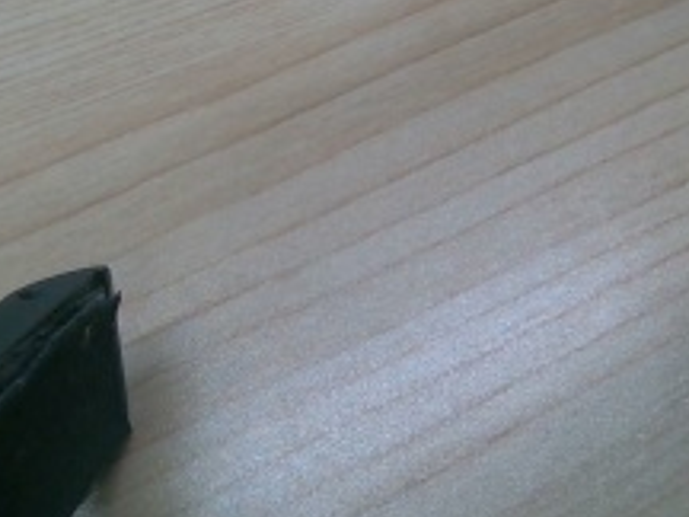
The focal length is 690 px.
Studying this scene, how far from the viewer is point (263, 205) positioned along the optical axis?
0.12 meters

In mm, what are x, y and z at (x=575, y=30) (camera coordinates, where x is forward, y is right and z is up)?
(134, 46, 45)

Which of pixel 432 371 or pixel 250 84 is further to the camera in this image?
pixel 250 84

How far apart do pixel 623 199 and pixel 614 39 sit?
3.6cm

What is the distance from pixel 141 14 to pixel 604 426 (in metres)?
0.12

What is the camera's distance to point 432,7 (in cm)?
13.8

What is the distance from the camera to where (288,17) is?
0.14 m

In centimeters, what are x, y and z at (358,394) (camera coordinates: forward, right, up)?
(10.6, 0.2, -2.1)

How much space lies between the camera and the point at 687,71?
12.9 centimetres

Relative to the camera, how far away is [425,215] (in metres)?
0.12

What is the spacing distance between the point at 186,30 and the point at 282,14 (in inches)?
0.75

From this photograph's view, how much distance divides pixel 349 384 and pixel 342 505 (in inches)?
0.70

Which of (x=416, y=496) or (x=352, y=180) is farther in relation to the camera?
(x=352, y=180)

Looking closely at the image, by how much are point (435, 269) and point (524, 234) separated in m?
0.02

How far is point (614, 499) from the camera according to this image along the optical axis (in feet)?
0.32

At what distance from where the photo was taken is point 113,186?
0.12 metres

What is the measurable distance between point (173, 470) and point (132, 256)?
0.04 metres

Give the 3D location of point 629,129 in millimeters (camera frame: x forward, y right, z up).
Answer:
(124, 52, 24)

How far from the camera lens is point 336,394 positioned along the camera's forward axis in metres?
0.11

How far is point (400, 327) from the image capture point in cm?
11.0

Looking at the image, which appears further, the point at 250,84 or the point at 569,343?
the point at 250,84
